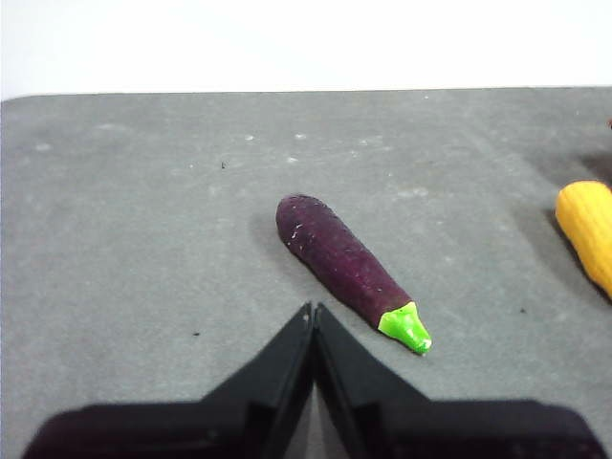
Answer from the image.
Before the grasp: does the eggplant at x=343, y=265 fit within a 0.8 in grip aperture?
No
